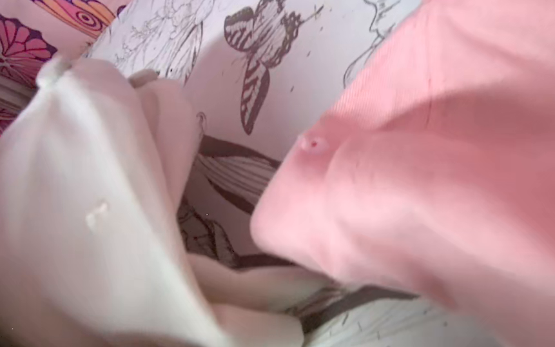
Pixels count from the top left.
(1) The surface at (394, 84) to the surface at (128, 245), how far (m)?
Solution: 0.092 m.
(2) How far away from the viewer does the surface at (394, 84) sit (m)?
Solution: 0.139 m.
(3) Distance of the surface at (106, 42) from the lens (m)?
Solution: 0.506 m.
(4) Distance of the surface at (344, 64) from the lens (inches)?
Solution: 7.6 in.
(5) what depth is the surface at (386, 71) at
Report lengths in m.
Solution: 0.142 m.
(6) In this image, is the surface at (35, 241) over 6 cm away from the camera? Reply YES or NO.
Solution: YES.
